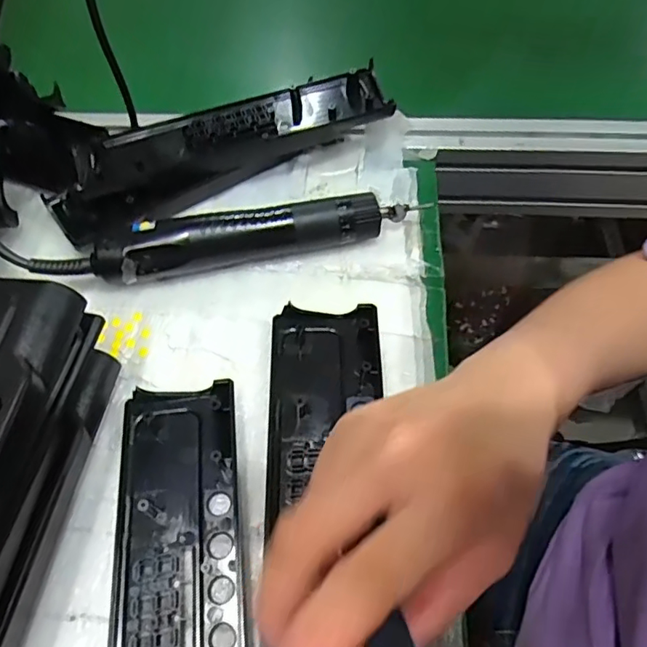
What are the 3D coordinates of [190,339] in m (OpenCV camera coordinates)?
(-0.088, 0.011, 0.362)

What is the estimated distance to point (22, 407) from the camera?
0.241 m

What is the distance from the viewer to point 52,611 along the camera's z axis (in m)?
0.284

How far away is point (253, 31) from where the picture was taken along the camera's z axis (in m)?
1.078

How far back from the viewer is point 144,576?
28.4 centimetres

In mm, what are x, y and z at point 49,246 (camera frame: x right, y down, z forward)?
(-205, -57, 406)

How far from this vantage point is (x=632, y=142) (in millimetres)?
457

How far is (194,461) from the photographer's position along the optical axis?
0.319m

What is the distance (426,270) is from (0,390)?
0.278 m

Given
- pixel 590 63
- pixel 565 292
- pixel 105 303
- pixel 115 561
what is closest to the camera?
pixel 115 561

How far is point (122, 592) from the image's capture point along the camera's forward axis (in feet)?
0.922

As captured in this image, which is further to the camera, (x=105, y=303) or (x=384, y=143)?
(x=384, y=143)

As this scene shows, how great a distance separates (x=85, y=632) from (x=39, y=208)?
29.8 centimetres

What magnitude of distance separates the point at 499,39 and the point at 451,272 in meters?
0.412

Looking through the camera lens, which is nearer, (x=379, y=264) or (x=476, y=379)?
(x=476, y=379)

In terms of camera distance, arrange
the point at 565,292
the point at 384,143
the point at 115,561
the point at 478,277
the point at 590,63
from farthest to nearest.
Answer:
1. the point at 478,277
2. the point at 590,63
3. the point at 384,143
4. the point at 565,292
5. the point at 115,561

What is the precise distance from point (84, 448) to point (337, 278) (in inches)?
7.75

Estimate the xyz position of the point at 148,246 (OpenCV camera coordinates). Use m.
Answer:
(-0.116, -0.051, 0.361)

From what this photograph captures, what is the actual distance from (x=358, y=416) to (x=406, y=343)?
160mm

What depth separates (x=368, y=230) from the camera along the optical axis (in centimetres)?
38.9

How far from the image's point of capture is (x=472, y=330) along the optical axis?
41.81 inches

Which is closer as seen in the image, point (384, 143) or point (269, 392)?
point (269, 392)

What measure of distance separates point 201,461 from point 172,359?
0.240ft
